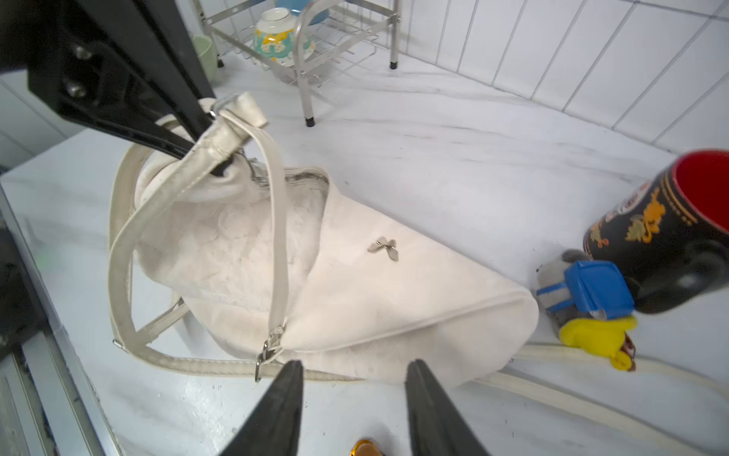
What's the along-axis gap between the gripper tips and the bag @ column 426, row 298? No need to be exact.
Answer:
10 centimetres
Checking alignment with the bag @ column 426, row 298: does the arm go left or right?
Answer:
right
